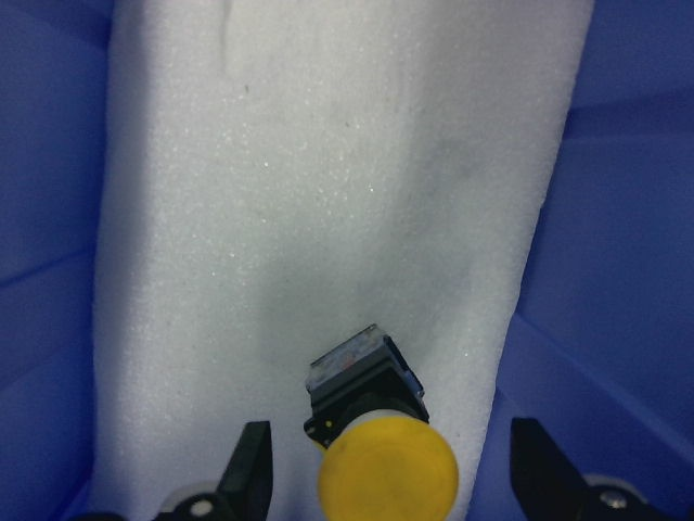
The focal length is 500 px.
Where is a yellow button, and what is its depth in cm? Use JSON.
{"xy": [388, 469], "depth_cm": 13.5}
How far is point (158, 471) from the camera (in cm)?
20.4
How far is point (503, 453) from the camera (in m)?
0.204
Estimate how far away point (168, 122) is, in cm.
18.5
